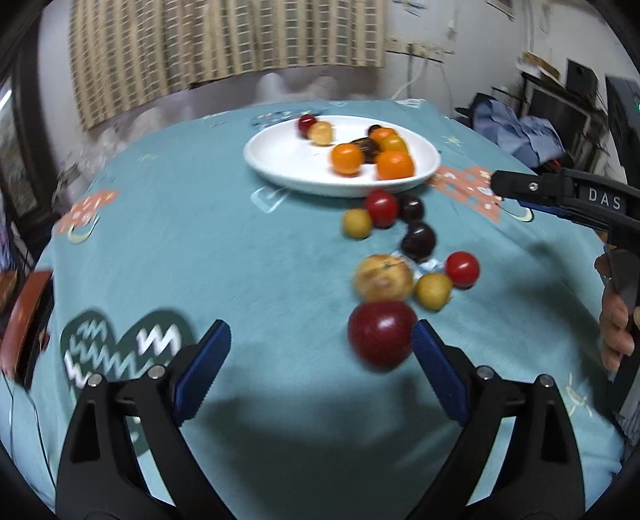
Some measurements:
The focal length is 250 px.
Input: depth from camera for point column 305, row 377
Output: 13 centimeters.
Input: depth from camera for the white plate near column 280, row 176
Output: 23 centimeters.
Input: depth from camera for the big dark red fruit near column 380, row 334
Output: 12 centimeters.
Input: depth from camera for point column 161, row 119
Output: 85 centimeters.
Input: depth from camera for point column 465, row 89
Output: 98 centimeters.
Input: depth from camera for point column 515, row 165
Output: 35 centimeters.
